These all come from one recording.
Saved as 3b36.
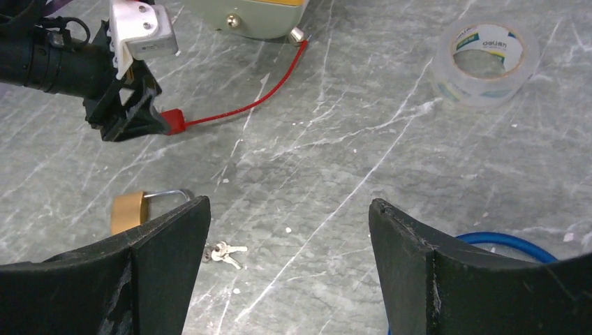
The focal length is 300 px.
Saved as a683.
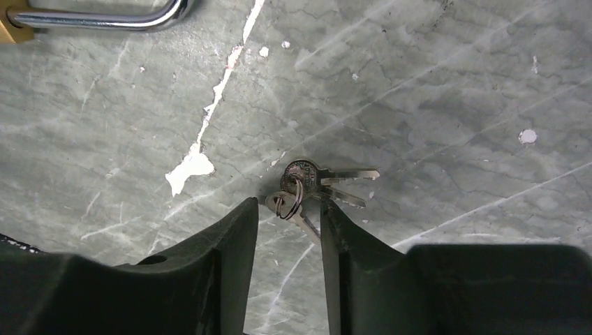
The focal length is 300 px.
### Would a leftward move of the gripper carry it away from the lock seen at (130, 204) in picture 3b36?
No

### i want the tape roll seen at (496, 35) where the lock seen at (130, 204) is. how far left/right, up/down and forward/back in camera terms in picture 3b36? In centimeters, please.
47.8 centimetres left, 21.5 centimetres down and 4.4 centimetres forward

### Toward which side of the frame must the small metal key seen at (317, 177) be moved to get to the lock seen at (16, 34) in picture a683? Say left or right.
Left

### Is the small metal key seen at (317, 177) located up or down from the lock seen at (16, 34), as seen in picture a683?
Down

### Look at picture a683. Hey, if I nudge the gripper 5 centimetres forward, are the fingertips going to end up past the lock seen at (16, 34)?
Yes

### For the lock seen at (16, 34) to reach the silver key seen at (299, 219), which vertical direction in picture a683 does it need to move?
Down

